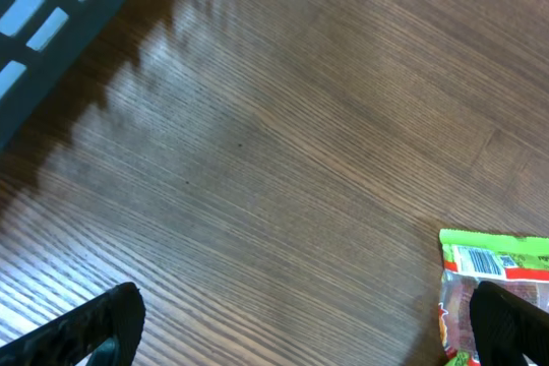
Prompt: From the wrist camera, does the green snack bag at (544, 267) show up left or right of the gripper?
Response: Right.

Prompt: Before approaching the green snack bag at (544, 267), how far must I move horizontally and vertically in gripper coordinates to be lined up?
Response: 19 cm to the right, 10 cm down.

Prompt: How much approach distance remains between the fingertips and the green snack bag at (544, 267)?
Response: 14 cm.

